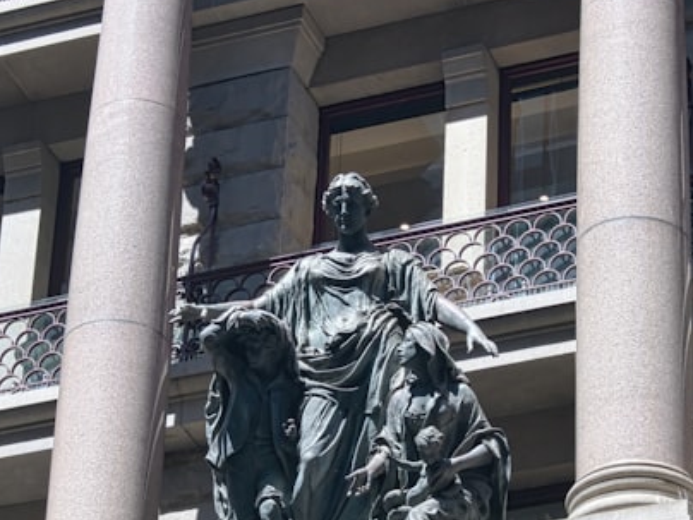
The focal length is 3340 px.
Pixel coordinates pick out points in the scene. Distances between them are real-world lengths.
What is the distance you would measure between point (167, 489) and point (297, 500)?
431 cm

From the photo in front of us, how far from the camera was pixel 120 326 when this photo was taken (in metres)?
24.4

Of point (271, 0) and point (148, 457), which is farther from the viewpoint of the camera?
point (271, 0)

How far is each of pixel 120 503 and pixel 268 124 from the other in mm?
5522

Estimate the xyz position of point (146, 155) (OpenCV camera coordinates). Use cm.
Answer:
(-152, -79, 2541)

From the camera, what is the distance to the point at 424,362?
72.8 ft

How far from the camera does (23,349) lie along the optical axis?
27.4 metres

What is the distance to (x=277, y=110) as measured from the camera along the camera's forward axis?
28.2m

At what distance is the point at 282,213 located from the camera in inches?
1089

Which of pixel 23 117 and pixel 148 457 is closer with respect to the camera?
pixel 148 457

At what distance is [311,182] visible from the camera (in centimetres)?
2826

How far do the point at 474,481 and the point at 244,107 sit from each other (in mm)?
7225

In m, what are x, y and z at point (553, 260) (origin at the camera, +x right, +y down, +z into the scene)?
(1.60, 0.00, 25.93)

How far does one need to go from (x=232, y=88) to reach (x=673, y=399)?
24.3ft

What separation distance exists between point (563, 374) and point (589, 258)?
2443 millimetres

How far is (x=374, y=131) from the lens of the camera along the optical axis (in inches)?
1127

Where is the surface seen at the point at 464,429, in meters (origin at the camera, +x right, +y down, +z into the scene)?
(0.77, 1.12, 22.04)

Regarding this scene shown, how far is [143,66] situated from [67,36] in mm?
3158

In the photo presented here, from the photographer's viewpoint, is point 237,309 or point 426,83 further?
point 426,83

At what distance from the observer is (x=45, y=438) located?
87.0ft

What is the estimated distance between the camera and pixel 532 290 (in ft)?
84.7
